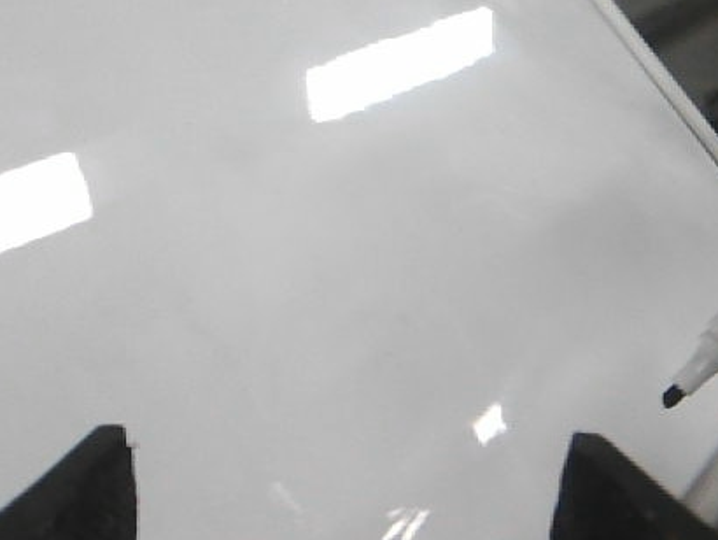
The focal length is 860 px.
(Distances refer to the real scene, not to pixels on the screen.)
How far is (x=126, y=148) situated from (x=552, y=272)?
8.20 inches

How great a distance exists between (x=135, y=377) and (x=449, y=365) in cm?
13.1

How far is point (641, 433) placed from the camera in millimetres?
395

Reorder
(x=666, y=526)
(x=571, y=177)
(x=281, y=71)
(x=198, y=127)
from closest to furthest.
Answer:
1. (x=666, y=526)
2. (x=198, y=127)
3. (x=281, y=71)
4. (x=571, y=177)

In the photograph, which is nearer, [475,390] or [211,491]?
[211,491]

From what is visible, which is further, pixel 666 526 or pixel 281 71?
pixel 281 71

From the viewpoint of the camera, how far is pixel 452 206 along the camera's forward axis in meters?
0.394

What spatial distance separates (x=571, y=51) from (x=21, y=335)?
14.44 inches

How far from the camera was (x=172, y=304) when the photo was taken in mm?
293

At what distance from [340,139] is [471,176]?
0.074m

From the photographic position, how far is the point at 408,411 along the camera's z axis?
0.330 metres

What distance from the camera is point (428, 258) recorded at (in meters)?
0.370

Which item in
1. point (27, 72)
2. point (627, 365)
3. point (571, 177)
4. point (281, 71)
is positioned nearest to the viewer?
point (27, 72)

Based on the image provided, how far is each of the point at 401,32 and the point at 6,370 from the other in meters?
0.261

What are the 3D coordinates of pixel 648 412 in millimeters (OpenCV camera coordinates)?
(134, 66, 404)

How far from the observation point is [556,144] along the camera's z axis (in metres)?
0.459

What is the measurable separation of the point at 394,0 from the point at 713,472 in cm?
27.4

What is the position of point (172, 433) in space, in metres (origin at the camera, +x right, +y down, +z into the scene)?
(-0.059, 0.052, 0.275)

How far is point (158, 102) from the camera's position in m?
0.324

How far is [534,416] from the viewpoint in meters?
0.365

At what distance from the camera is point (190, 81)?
1.106 feet

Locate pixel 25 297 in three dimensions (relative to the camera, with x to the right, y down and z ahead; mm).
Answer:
(-103, 8, 266)

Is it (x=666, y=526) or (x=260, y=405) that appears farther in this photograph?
(x=260, y=405)
